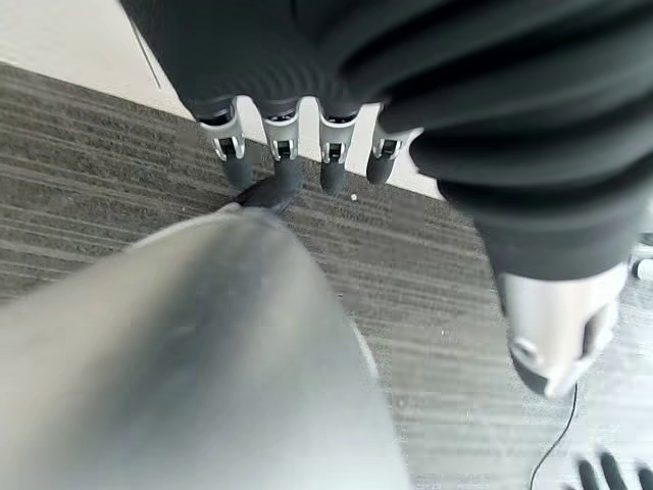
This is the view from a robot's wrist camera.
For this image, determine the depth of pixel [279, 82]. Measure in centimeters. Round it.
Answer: 7 cm
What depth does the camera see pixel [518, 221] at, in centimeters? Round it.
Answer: 7 cm
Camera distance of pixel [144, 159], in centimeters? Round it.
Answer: 53 cm
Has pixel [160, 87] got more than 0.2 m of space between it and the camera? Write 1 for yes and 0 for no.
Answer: 1
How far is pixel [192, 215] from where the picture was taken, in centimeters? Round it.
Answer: 57 cm
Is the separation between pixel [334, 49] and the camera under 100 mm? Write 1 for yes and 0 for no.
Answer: 1
